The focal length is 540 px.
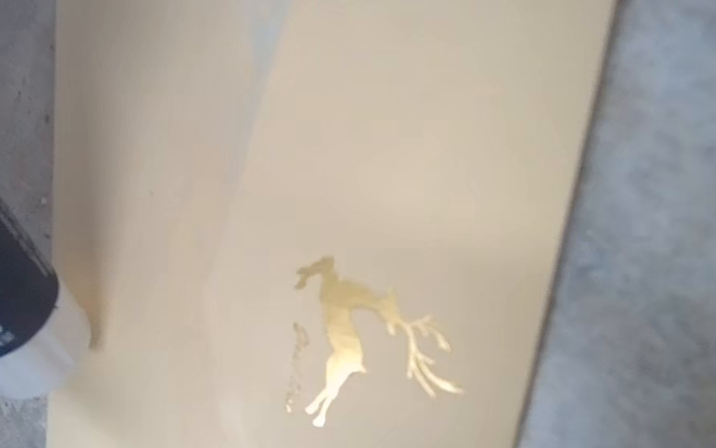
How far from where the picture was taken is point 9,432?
13.4 centimetres

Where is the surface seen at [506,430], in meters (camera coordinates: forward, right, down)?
(0.073, 0.020, 0.027)

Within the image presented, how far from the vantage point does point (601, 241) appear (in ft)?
0.23

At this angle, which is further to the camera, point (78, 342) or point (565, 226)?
point (78, 342)

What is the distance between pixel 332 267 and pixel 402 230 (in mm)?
13

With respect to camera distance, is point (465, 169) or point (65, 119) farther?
point (65, 119)

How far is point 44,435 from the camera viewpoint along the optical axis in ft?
0.41

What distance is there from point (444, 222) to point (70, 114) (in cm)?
9.1

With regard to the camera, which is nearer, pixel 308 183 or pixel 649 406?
pixel 649 406

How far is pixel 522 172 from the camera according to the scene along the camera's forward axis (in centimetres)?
7.5

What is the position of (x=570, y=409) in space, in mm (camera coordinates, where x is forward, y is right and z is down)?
(70, 27, 23)

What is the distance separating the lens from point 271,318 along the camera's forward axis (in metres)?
0.09

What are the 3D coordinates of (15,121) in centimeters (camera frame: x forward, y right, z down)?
(13.4, -8.6, -2.4)

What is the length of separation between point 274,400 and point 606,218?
0.186ft

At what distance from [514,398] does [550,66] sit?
3.9 centimetres

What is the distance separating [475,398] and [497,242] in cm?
2.0

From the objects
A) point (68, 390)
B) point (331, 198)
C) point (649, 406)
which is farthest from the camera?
point (68, 390)

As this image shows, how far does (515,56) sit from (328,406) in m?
0.05

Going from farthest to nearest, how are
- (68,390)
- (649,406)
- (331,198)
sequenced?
(68,390)
(331,198)
(649,406)

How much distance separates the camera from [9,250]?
88 millimetres

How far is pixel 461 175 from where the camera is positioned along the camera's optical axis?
0.08 metres

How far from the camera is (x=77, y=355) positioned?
105 mm

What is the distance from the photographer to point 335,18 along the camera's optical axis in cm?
9.0
